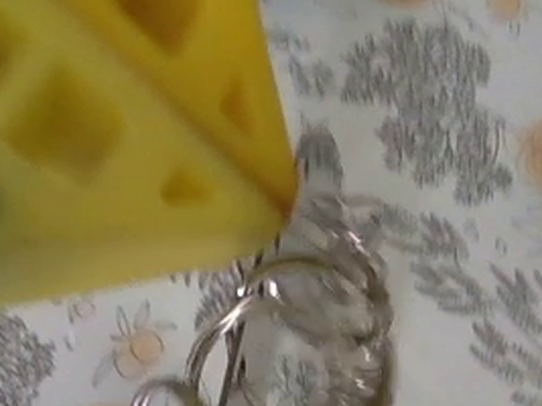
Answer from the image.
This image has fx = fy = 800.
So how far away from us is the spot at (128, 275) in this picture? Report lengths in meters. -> 0.09 m or so.
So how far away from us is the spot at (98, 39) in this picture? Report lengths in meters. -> 0.08 m or so.
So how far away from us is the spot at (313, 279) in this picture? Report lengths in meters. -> 0.27 m or so.
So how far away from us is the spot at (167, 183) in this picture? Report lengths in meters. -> 0.08 m or so.
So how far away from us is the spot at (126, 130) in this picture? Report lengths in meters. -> 0.08 m or so.
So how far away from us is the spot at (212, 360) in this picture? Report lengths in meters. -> 0.25 m or so.
